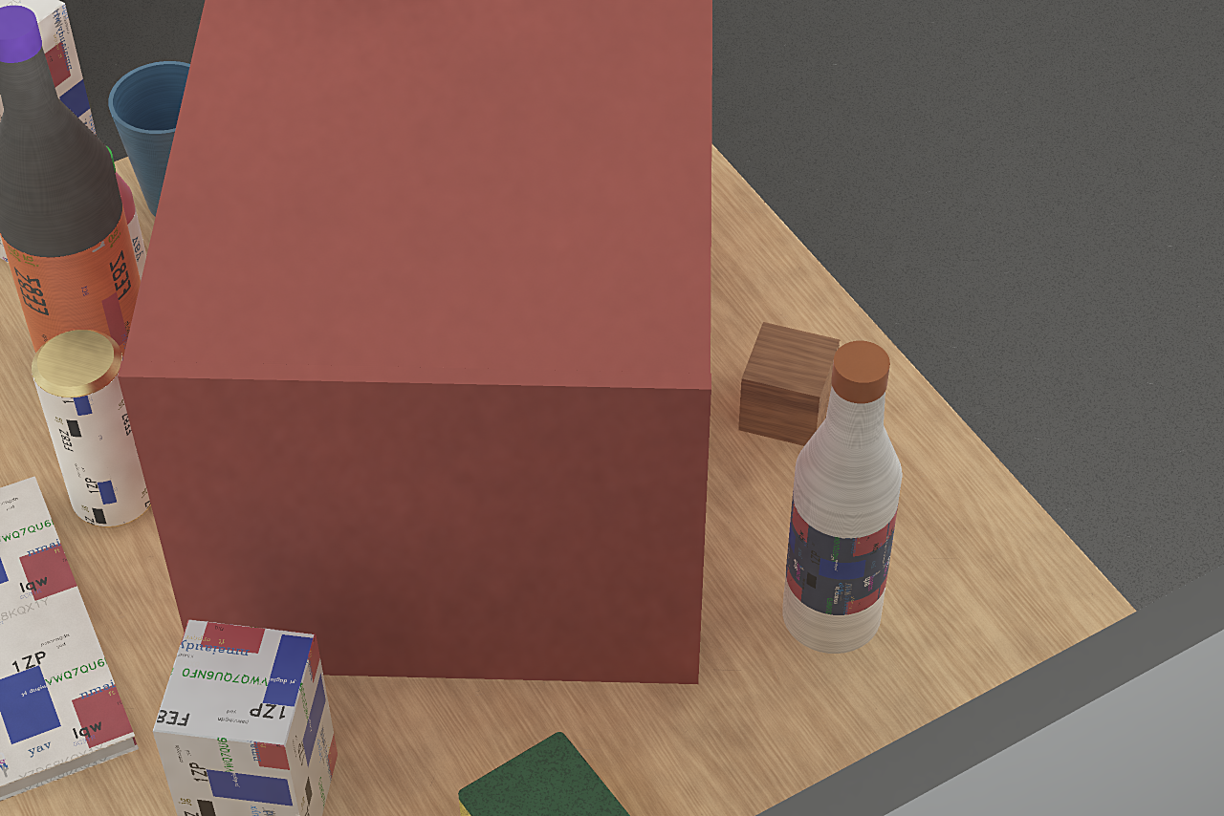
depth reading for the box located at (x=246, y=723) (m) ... 1.19
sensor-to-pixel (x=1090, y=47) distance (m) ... 2.97
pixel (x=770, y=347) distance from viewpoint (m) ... 1.46
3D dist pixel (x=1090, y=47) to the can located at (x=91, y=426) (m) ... 1.93
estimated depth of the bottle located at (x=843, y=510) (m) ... 1.26
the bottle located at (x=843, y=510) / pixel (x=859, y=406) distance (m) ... 0.07
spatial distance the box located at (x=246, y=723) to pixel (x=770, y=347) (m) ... 0.45
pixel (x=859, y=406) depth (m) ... 1.21
